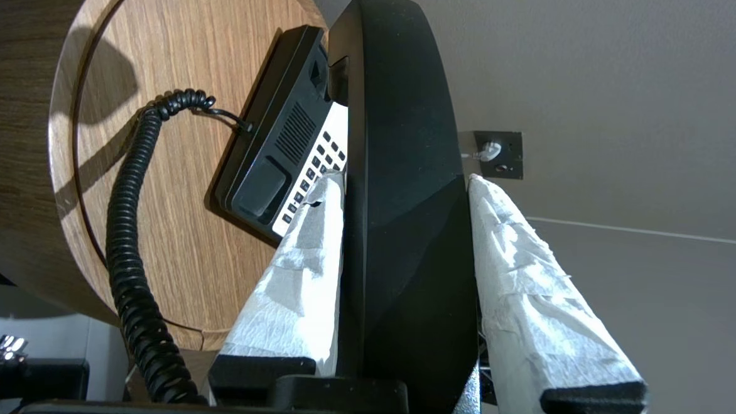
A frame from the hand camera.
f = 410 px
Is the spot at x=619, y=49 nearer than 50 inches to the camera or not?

yes

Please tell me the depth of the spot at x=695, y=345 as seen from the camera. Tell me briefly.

It's roughly 29.9 inches from the lens.

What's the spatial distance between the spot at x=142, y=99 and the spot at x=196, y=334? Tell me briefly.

8.6 inches or so.

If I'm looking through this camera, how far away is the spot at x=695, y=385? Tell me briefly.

About 28.9 inches.

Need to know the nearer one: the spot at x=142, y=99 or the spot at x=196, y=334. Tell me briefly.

Closer: the spot at x=142, y=99

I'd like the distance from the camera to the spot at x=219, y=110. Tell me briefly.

Close to 14.4 inches.

